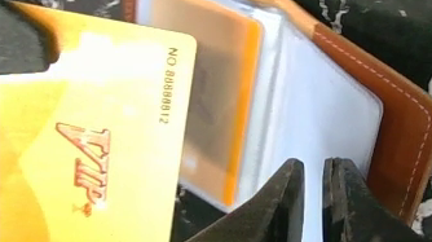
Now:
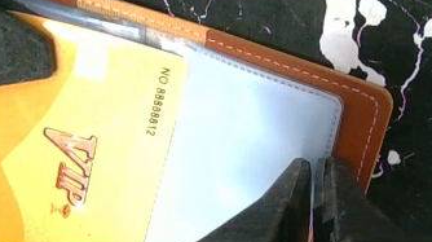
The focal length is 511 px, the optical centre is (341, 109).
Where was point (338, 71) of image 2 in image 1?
out of view
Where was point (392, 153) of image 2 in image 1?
out of view
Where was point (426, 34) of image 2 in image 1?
out of view
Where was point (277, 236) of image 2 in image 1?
on the gripper
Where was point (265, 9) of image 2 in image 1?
out of view
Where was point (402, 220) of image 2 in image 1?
out of view
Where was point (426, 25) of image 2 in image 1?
out of view
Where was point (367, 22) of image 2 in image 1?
out of view
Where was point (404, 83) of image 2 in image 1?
out of view
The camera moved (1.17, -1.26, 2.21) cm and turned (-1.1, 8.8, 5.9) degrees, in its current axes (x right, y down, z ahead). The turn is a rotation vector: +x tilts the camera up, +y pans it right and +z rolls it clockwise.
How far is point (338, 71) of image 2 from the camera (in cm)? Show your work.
Match in image 1: out of view, so can't triangulate
Depth by eye ≈ 14.1 cm
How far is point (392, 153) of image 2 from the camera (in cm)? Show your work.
Match in image 1: out of view, so can't triangulate
Depth by eye ≈ 14.7 cm
